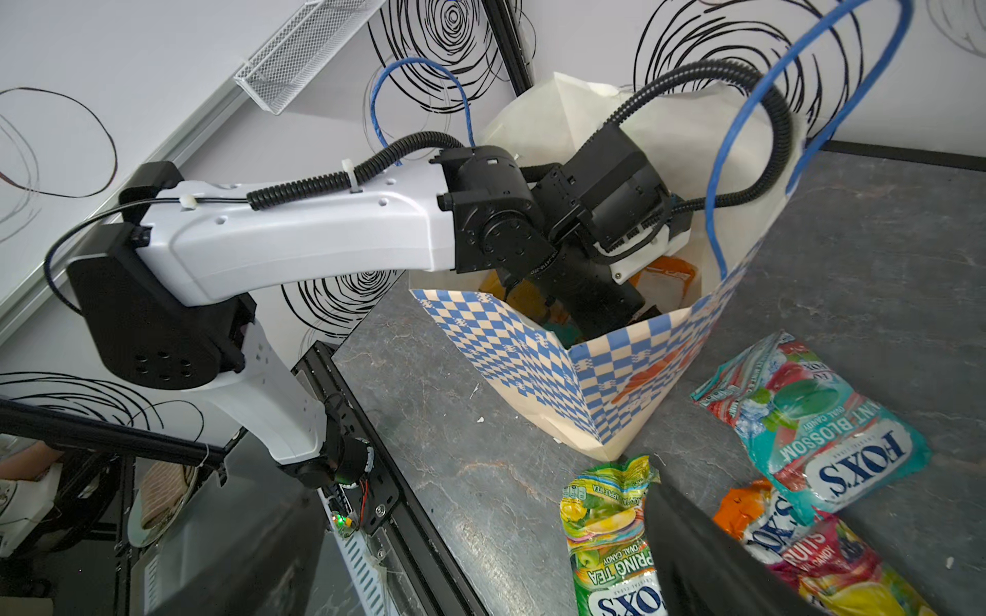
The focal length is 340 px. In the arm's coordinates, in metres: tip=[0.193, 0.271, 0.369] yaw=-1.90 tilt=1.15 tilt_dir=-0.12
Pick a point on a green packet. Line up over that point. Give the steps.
Green packet: pixel (607, 533)
Going straight down, the gripper lands at: (622, 552)
Offset right in the picture ≈ -0.009 m
Offset up in the picture ≈ 0.014 m
Picture right, in the arm's axes = (cos(yaw), sin(yaw)) = (cos(-1.90), sin(-1.90)) = (-0.323, -0.946)
Picture up, in the arm's axes = (-sin(yaw), cos(yaw)) = (0.946, -0.323)
Move = offset right × picture right + offset up × picture up = -0.009 × (-0.323, -0.946) + 0.014 × (0.946, -0.323) = (0.016, 0.004) m
Goal = tip + move = (0.193, 0.271) + (0.016, 0.004) = (0.209, 0.275) m
Distance to move = √(0.016² + 0.004²) = 0.016 m
Lined up before the move (within 0.02 m)? 0.016 < 0.02, so yes
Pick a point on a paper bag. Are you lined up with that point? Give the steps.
Paper bag: pixel (582, 367)
Going straight down, the gripper lands at: (622, 552)
Offset right in the picture ≈ 0.021 m (measured in the arm's xy plane; from this camera angle, the point appears left of the landing spot)
Offset up in the picture ≈ 0.081 m
Picture right, in the arm's axes = (cos(yaw), sin(yaw)) = (cos(-1.90), sin(-1.90)) = (-0.323, -0.946)
Picture up, in the arm's axes = (-sin(yaw), cos(yaw)) = (0.946, -0.323)
Move = offset right × picture right + offset up × picture up = 0.021 × (-0.323, -0.946) + 0.081 × (0.946, -0.323) = (0.070, -0.046) m
Goal = tip + move = (0.193, 0.271) + (0.070, -0.046) = (0.263, 0.225) m
Distance to move = √(0.070² + (-0.046)²) = 0.084 m
Lined up (within 0.02 m)? 0.084 ≥ 0.02, so no
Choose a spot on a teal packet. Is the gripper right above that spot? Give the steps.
Teal packet: pixel (817, 426)
Going straight down, the gripper lands at: (622, 552)
Offset right in the picture ≈ 0.188 m
Offset up in the picture ≈ 0.081 m
Picture right, in the arm's axes = (cos(yaw), sin(yaw)) = (cos(-1.90), sin(-1.90)) = (-0.323, -0.946)
Picture up, in the arm's axes = (-sin(yaw), cos(yaw)) = (0.946, -0.323)
Move = offset right × picture right + offset up × picture up = 0.188 × (-0.323, -0.946) + 0.081 × (0.946, -0.323) = (0.016, -0.204) m
Goal = tip + move = (0.193, 0.271) + (0.016, -0.204) = (0.209, 0.067) m
Distance to move = √(0.016² + (-0.204)²) = 0.205 m
Lined up (within 0.02 m)? 0.205 ≥ 0.02, so no
